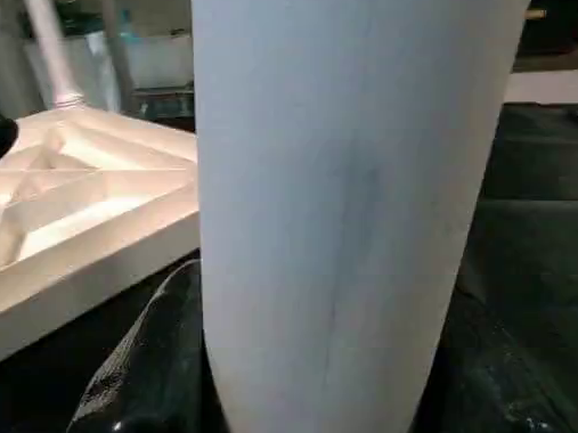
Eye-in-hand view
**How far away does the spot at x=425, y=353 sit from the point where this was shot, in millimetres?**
approximately 66 mm

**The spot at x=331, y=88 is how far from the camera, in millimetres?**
approximately 47 mm

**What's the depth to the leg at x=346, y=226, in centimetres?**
approximately 5.3 cm

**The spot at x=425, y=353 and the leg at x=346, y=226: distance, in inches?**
approximately 1.1 in

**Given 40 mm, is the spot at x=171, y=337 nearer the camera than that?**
no

